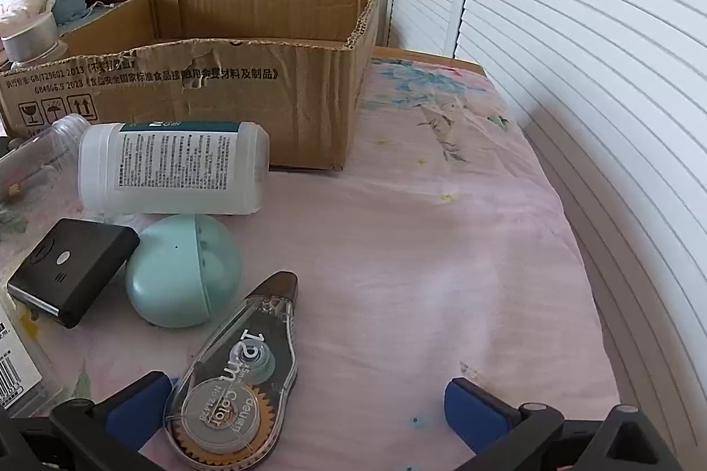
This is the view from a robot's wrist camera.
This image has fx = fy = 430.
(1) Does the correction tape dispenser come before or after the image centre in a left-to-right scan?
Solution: Before.
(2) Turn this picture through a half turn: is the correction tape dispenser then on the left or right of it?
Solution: Right.
